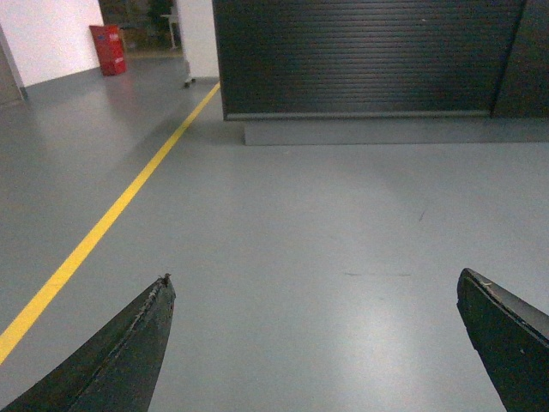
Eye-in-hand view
For the surface at (359, 108) versus the surface at (517, 395), the deeper object is the surface at (359, 108).
For the surface at (97, 364) versus the surface at (109, 227), the deeper object is the surface at (109, 227).
For the surface at (393, 276) versus the surface at (108, 358), the deeper object is the surface at (393, 276).
The surface at (251, 378) lies at roughly 0.690 metres from the camera.
